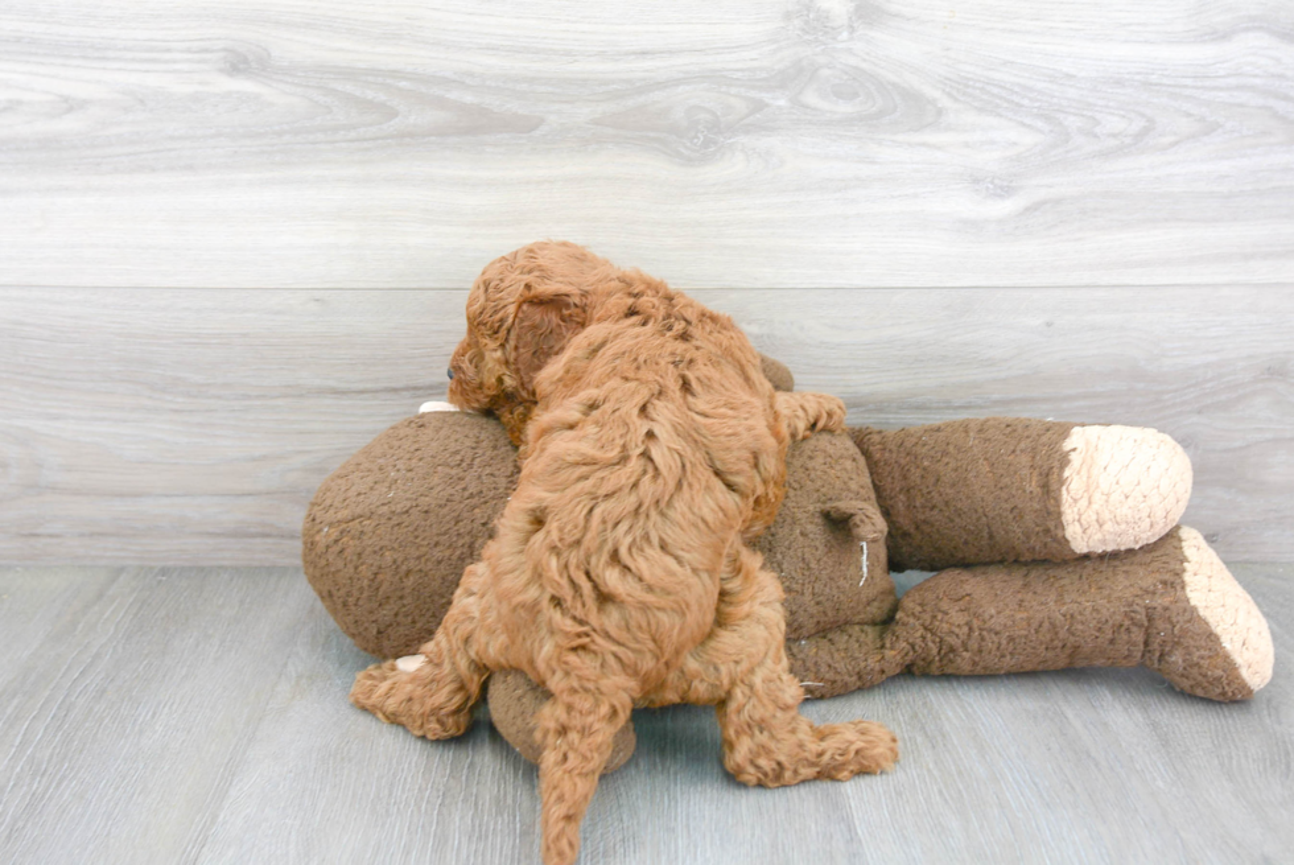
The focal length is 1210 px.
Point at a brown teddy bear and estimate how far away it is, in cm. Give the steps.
Pixel: (837, 544)
Edge pixels: (303, 538), (1227, 571)
Size in pixels = √((1227 − 303)² + (571 − 538)²) = 925 px
Actual size ≈ 47.0 cm
Depth = focal length × actual size / size in pixels = 1210 × 47.0 / 925 = 61.5 cm
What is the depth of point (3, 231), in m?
0.693
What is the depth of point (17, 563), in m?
0.763
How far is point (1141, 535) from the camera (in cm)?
61.0
